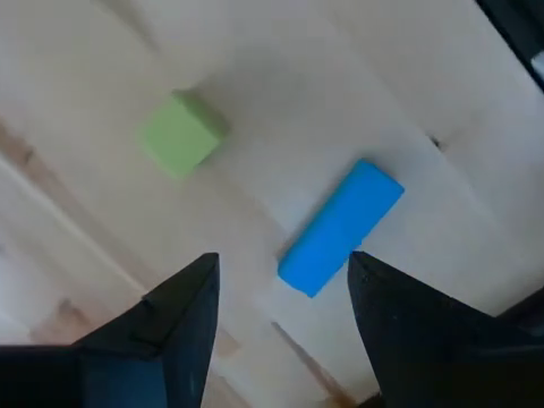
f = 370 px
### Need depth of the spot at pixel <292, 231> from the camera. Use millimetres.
around 208 mm

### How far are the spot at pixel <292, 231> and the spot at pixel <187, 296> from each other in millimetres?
around 136 mm

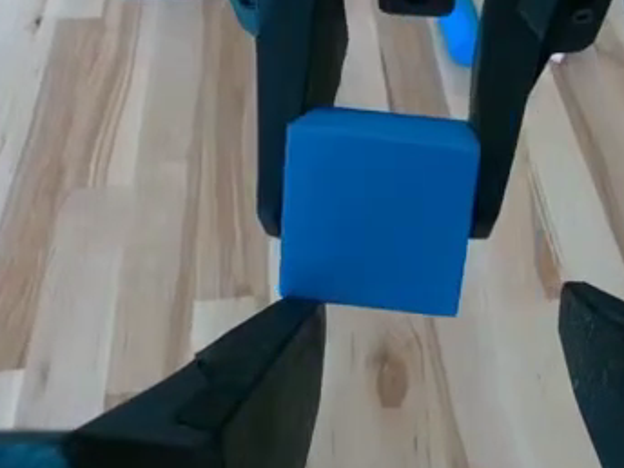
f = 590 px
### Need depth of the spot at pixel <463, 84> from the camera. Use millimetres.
around 428 mm

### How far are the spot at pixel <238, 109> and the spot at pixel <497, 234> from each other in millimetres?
around 202 mm

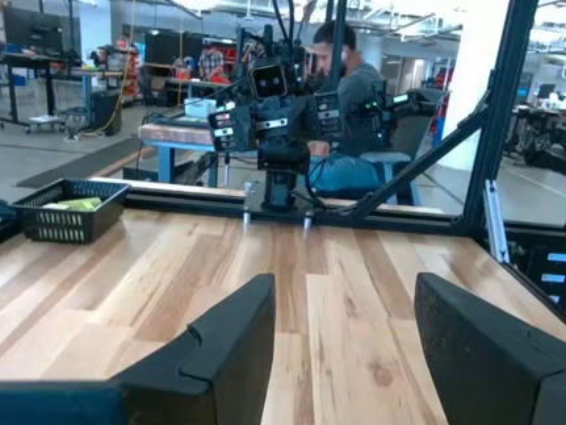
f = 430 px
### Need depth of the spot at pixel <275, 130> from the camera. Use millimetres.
around 607 mm

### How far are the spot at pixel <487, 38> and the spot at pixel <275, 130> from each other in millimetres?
around 4116 mm

